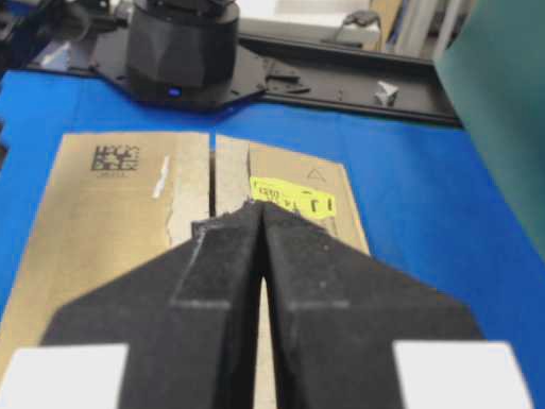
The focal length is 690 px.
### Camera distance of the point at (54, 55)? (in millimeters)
Estimated at 794 mm.

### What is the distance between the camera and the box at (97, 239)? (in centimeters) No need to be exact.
Looks like 40 cm.

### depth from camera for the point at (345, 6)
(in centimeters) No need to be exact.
Looks like 128 cm.

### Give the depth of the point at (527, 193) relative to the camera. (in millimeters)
Its depth is about 719 mm.

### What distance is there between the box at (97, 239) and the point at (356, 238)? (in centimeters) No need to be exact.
It comes to 16 cm.

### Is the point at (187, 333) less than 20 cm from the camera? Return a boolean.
True

